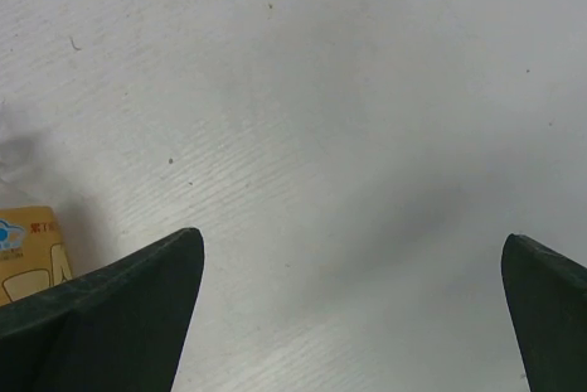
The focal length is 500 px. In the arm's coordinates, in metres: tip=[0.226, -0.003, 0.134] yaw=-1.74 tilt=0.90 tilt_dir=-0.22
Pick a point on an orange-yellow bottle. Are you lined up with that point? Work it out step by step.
Orange-yellow bottle: at (6, 246)
Where the gripper would land, going straight down: (341, 221)
Error right in the image ≈ -0.151 m
Error up in the image ≈ -0.009 m
Image right, in the arm's axes = (cos(yaw), sin(yaw)) = (cos(-1.74), sin(-1.74)) = (-0.168, -0.986)
Image up, in the arm's axes = (-sin(yaw), cos(yaw)) = (0.986, -0.168)
Move = error right * image right + error up * image up = -0.151 * (-0.168, -0.986) + (-0.009) * (0.986, -0.168) = (0.016, 0.150) m
Target = tip + move = (0.226, -0.003) + (0.016, 0.150) = (0.242, 0.147) m
Distance to move = sqrt(0.016^2 + 0.150^2) = 0.151 m
Lined up (within 0.02 m)? 0.151 >= 0.02, so no
